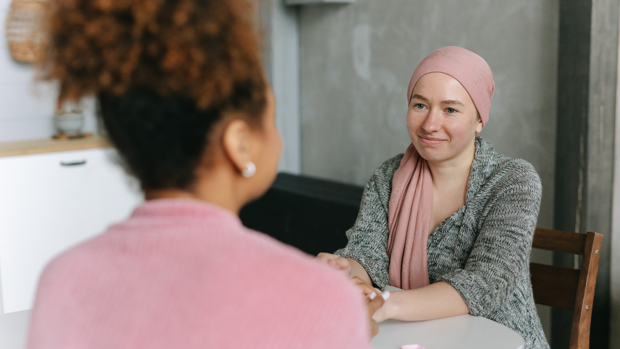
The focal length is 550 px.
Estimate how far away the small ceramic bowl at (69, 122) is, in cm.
319.9
